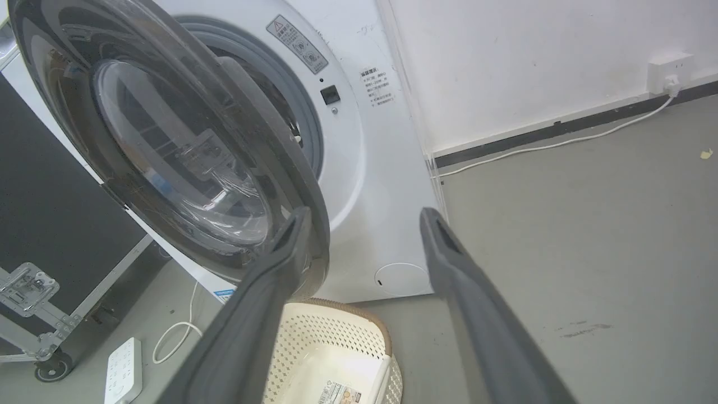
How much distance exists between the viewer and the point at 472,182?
0.888m

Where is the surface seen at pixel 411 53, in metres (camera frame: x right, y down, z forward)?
(0.163, -0.429, 0.805)

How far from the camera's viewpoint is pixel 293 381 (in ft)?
1.902

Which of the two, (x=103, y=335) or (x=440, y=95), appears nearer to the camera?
(x=440, y=95)

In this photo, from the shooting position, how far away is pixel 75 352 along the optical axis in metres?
1.008

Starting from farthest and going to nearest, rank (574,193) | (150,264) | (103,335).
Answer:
(150,264) → (103,335) → (574,193)

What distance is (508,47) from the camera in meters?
0.761

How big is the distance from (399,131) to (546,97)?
71.9 centimetres

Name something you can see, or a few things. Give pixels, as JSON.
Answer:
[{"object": "washing machine door", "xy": [168, 141]}]

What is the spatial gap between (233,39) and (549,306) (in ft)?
2.257

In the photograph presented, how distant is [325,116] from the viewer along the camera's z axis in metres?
0.402

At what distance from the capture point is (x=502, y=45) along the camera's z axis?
0.758 metres

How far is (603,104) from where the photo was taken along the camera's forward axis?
81.1 centimetres

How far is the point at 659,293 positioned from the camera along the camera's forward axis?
445 mm

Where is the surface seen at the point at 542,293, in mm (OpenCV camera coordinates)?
(370, 188, 534)

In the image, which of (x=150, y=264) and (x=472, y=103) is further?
(x=150, y=264)

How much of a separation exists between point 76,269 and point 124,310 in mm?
303

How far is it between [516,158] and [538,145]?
0.281 feet
